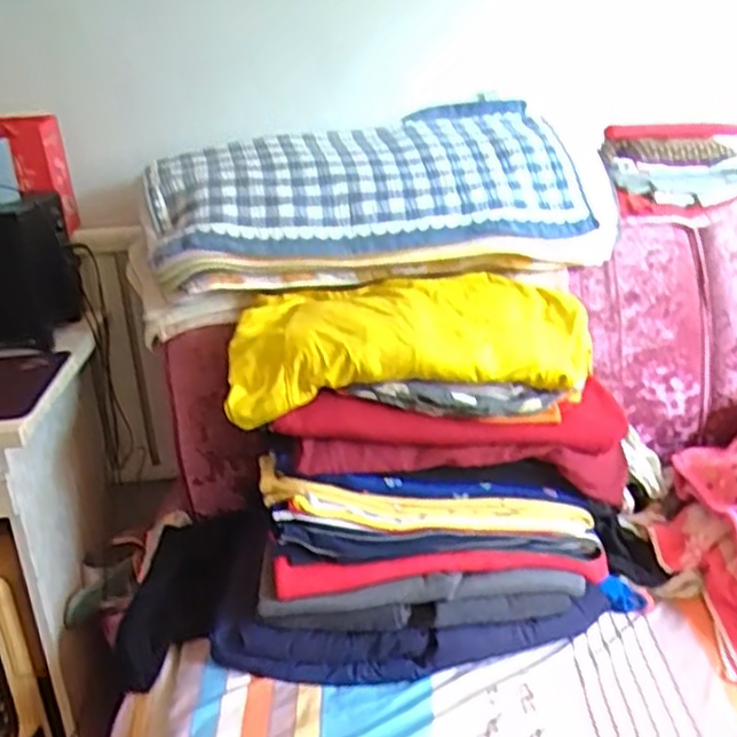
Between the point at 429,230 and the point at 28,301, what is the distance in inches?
24.78

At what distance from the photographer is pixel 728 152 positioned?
1.341 metres

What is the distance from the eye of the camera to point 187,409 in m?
1.190

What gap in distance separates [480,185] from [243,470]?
578 millimetres

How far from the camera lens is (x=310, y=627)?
984mm

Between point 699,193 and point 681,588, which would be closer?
point 681,588

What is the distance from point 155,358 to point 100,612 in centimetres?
39.1

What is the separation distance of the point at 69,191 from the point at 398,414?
2.397 ft

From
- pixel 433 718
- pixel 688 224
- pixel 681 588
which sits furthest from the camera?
pixel 688 224

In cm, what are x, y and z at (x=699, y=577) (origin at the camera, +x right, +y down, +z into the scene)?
(46.8, 29.5, 109.9)

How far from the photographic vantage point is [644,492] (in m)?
1.181

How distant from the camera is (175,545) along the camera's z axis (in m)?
1.156

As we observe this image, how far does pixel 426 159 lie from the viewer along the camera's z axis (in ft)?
4.140

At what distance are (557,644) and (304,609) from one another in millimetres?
339

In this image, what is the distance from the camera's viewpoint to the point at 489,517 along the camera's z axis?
3.295 feet

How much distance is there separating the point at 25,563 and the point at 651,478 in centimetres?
91.7

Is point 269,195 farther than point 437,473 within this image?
Yes

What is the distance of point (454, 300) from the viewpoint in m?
1.082

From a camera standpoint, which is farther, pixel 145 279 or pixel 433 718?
pixel 145 279

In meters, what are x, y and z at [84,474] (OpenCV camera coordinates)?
(-0.530, 0.197, 1.450)

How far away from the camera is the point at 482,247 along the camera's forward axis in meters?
1.164

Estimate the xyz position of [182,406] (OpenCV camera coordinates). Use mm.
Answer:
(-282, 58, 1179)

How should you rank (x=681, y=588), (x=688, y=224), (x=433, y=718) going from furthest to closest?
(x=688, y=224) → (x=681, y=588) → (x=433, y=718)
